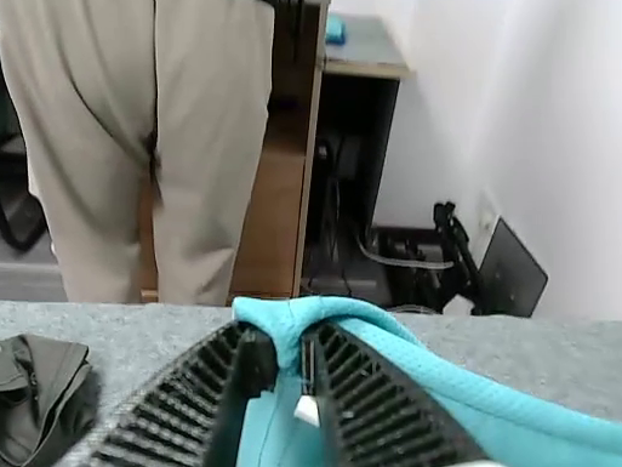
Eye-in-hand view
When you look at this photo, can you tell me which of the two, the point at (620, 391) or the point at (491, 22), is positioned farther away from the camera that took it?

The point at (491, 22) is deeper.

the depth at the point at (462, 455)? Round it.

The camera is 3 inches from the point at (462, 455).

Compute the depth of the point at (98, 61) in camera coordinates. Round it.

It's 27 inches away.

